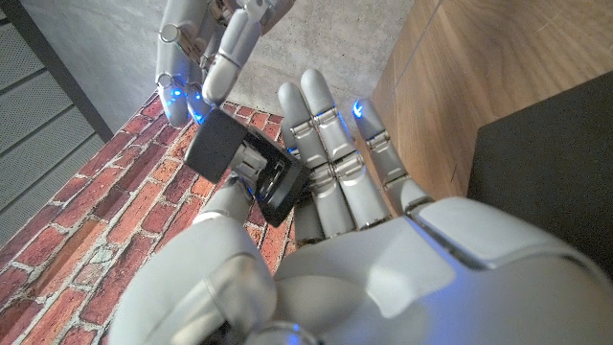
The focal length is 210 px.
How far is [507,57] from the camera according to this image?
0.22 m

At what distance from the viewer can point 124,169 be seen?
0.68 metres

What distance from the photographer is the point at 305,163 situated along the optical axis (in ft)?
0.37

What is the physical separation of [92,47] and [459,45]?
1.43 meters

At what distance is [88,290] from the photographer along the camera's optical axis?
0.50m

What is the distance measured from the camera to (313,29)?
2.379 feet

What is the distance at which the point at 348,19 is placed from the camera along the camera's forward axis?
68.3 cm

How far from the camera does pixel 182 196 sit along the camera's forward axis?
2.194ft

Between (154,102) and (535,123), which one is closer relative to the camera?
(535,123)

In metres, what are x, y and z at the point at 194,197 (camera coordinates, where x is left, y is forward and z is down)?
(0.339, 0.673, 0.058)

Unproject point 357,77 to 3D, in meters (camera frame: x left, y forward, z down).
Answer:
(-0.209, 0.801, -0.348)

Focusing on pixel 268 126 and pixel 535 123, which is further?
pixel 268 126

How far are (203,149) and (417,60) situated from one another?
52.4 centimetres

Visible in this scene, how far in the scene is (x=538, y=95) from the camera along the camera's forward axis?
0.588 ft

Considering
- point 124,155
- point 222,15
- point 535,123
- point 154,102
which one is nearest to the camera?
point 535,123

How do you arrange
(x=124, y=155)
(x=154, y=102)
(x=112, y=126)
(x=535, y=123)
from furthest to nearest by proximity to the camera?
1. (x=112, y=126)
2. (x=154, y=102)
3. (x=124, y=155)
4. (x=535, y=123)

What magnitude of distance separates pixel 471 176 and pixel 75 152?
184.9cm

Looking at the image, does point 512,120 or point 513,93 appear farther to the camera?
point 513,93

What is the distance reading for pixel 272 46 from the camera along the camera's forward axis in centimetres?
79.5

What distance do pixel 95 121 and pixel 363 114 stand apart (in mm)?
1804

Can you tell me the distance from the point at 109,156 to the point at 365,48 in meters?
0.92

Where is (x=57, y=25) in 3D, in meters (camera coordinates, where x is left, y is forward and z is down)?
(1.079, 0.942, -0.619)

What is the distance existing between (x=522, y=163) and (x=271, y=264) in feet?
1.88
